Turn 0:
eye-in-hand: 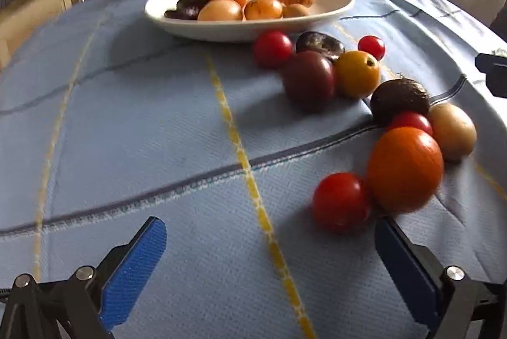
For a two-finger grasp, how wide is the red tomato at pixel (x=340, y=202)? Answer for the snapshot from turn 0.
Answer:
Approx. 2.8 centimeters.
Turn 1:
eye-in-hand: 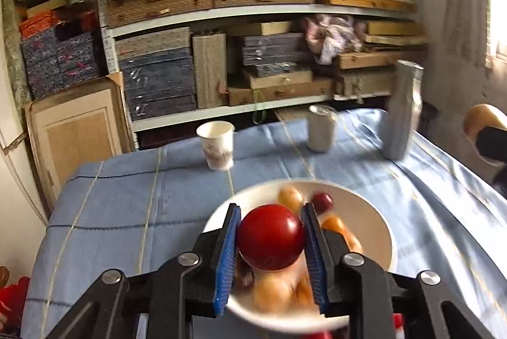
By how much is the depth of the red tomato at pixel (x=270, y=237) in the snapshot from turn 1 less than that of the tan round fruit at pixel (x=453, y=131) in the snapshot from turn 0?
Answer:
3.9 centimeters.
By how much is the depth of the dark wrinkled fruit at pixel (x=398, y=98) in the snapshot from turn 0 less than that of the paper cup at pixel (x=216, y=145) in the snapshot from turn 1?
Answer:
33.3 centimeters.
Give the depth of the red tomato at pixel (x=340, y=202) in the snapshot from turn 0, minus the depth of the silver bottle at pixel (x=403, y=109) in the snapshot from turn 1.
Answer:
-35.3 centimeters.
